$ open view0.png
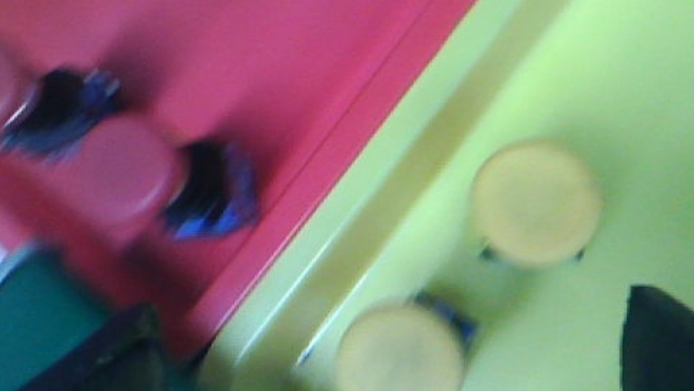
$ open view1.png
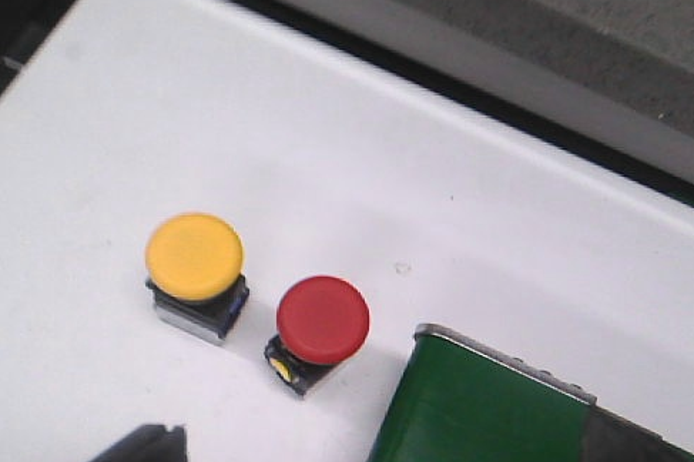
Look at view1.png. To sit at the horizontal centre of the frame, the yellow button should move right.
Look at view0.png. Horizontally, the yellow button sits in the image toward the right.
